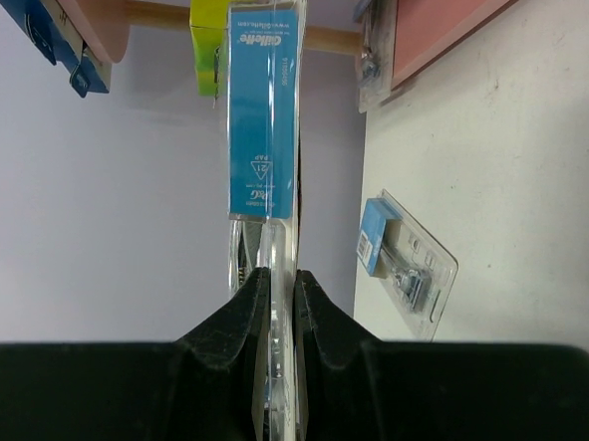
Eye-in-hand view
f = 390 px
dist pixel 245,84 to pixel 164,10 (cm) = 45.3
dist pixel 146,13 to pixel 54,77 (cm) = 17.9
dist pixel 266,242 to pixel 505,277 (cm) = 23.6
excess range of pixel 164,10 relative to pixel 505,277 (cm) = 19.3
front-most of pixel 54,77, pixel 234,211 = pixel 234,211
